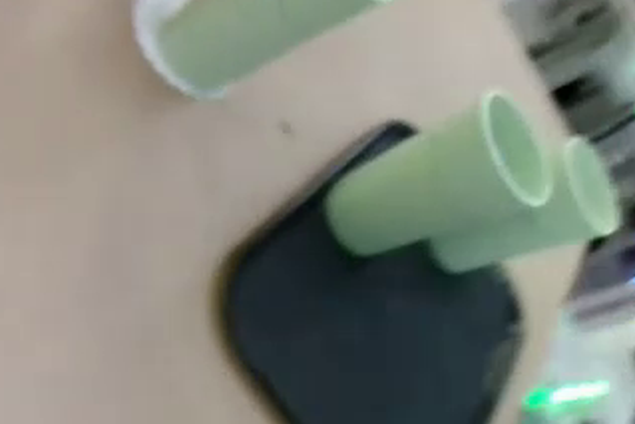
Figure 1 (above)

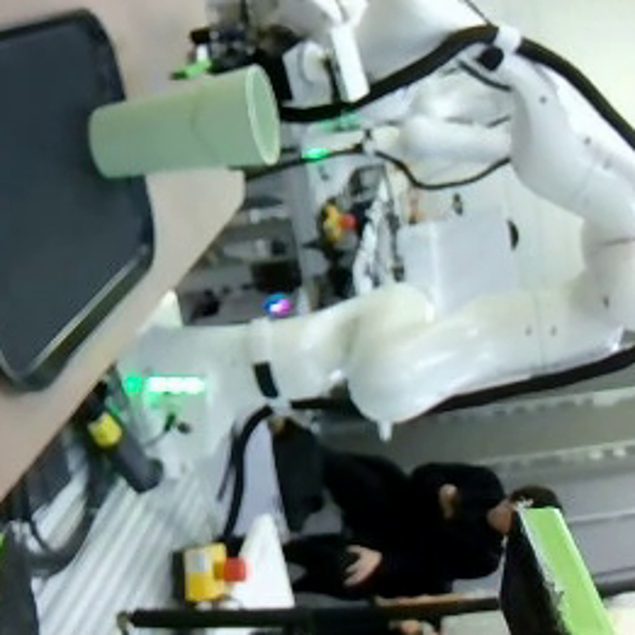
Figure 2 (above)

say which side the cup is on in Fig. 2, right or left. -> Left.
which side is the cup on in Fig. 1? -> Right.
